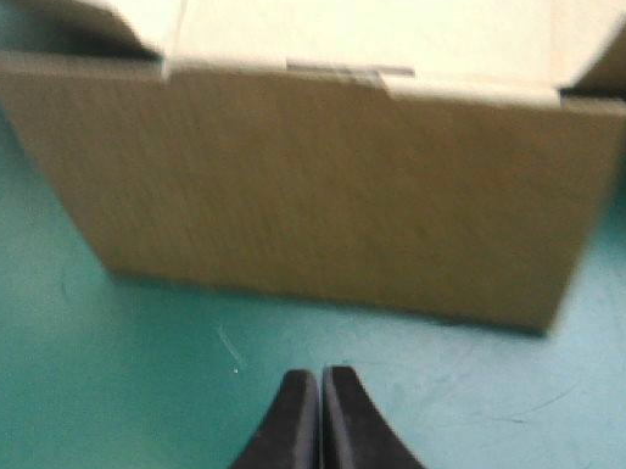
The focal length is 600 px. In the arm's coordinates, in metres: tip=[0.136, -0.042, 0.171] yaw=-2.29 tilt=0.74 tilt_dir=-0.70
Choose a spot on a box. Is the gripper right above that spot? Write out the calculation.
Box: at (385, 150)
Going straight down, the gripper lands at: (325, 450)
Error right in the picture ≈ 0.020 m
Error up in the picture ≈ 0.075 m
Picture right, in the arm's axes = (cos(yaw), sin(yaw)) = (cos(-2.29), sin(-2.29)) = (-0.659, -0.752)
Picture up, in the arm's axes = (-sin(yaw), cos(yaw)) = (0.752, -0.659)
Move = error right × picture right + error up × picture up = 0.020 × (-0.659, -0.752) + 0.075 × (0.752, -0.659) = (0.043, -0.064) m
Target = tip + move = (0.136, -0.042) + (0.043, -0.064) = (0.179, -0.106) m
Length of the move = √(0.043² + (-0.064)²) = 0.077 m
Lined up (within 0.02 m)? 0.077 ≥ 0.02, so no
